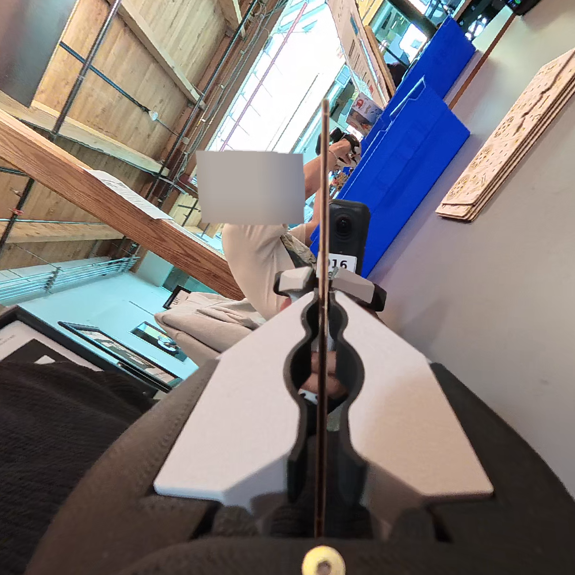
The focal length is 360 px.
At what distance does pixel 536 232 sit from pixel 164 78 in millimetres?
6113

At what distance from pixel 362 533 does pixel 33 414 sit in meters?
0.265

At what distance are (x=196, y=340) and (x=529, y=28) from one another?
1.137 m

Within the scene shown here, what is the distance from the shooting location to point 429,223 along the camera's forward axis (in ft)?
1.452

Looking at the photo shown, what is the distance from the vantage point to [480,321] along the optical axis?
0.225 metres

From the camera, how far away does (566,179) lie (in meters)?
0.235

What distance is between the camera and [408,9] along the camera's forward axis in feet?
4.883

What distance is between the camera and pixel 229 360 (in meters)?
0.095

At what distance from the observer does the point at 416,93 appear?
0.551m

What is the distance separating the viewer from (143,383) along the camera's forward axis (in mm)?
774

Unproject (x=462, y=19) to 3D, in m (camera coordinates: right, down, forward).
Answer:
(1.268, -1.889, 2.645)

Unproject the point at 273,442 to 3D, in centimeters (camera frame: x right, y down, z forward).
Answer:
(-0.3, 3.2, 7.0)

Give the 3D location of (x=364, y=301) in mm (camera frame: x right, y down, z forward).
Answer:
(53, 11, 237)

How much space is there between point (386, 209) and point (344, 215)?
0.759 ft

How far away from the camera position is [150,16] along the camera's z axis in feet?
14.702

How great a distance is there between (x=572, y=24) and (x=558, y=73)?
5.63 inches

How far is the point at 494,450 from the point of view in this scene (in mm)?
64
